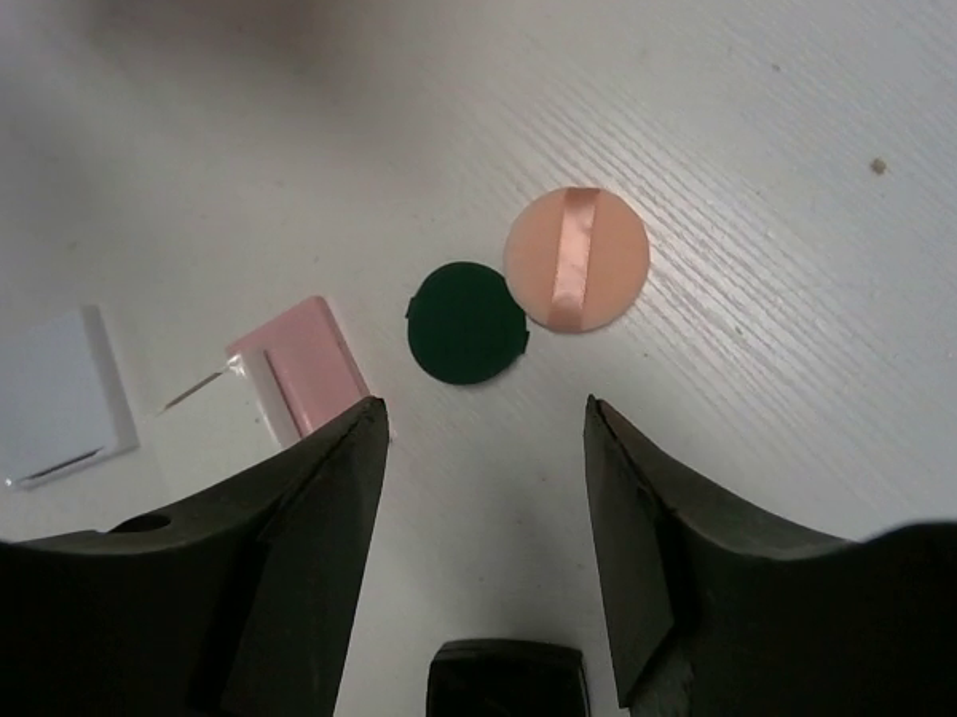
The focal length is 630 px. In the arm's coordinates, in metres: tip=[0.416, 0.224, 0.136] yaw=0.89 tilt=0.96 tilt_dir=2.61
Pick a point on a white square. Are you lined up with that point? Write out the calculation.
White square: at (56, 395)
Spot straight below the gripper: (553, 398)
Gap right in the picture ≈ -0.247 m
Gap up in the picture ≈ -0.002 m
Picture right, in the arm's axes = (cos(yaw), sin(yaw)) = (cos(0.89), sin(0.89)) = (0.629, 0.777)
Picture up, in the arm's axes = (-sin(yaw), cos(yaw)) = (-0.777, 0.629)
Move = gap right × picture right + gap up × picture up = -0.247 × (0.629, 0.777) + (-0.002) × (-0.777, 0.629) = (-0.154, -0.193) m
Goal = tip + move = (0.416, 0.224) + (-0.154, -0.193) = (0.262, 0.031) m
Distance to move = √((-0.154)² + (-0.193)²) = 0.247 m
Lined up (within 0.02 m)? 0.247 ≥ 0.02, so no
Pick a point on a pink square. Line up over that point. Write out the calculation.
Pink square: at (303, 364)
Spot straight below the gripper: (553, 398)
Gap right in the picture ≈ -0.111 m
Gap up in the picture ≈ 0.014 m
Picture right, in the arm's axes = (cos(yaw), sin(yaw)) = (cos(0.89), sin(0.89)) = (0.629, 0.777)
Picture up, in the arm's axes = (-sin(yaw), cos(yaw)) = (-0.777, 0.629)
Move = gap right × picture right + gap up × picture up = -0.111 × (0.629, 0.777) + 0.014 × (-0.777, 0.629) = (-0.081, -0.077) m
Goal = tip + move = (0.416, 0.224) + (-0.081, -0.077) = (0.335, 0.147) m
Distance to move = √((-0.081)² + (-0.077)²) = 0.112 m
Lined up before the move (within 0.02 m)? 0.112 ≥ 0.02, so no
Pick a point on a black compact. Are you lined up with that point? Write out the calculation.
Black compact: at (508, 681)
Spot straight below the gripper: (553, 398)
Gap right in the picture ≈ -0.016 m
Gap up in the picture ≈ -0.113 m
Picture right, in the arm's axes = (cos(yaw), sin(yaw)) = (cos(0.89), sin(0.89)) = (0.629, 0.777)
Picture up, in the arm's axes = (-sin(yaw), cos(yaw)) = (-0.777, 0.629)
Move = gap right × picture right + gap up × picture up = -0.016 × (0.629, 0.777) + (-0.113) × (-0.777, 0.629) = (0.078, -0.084) m
Goal = tip + move = (0.416, 0.224) + (0.078, -0.084) = (0.494, 0.140) m
Distance to move = √(0.078² + (-0.084)²) = 0.115 m
Lined up (within 0.02 m)? 0.115 ≥ 0.02, so no
